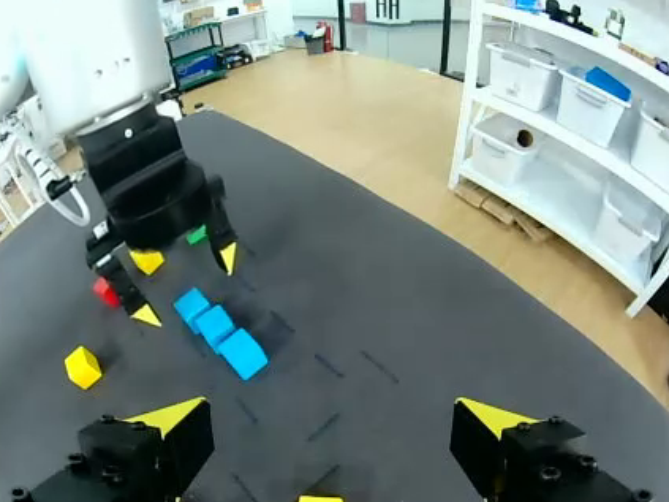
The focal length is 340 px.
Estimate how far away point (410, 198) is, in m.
1.540
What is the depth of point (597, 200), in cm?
126.9
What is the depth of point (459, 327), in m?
0.319
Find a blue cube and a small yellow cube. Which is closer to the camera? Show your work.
Blue cube: at (241, 349), depth ~ 28.2 cm
Small yellow cube: at (149, 262), depth ~ 37.2 cm
Comparison: 28.2 < 37.2
Closer: blue cube
